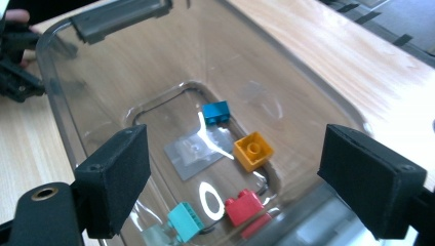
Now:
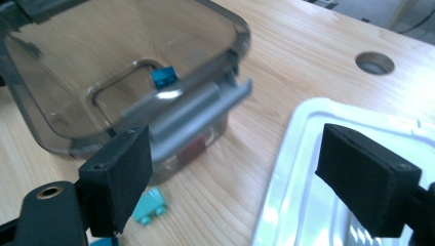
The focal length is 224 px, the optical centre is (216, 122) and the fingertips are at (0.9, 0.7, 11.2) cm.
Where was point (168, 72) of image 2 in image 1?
[221, 107]
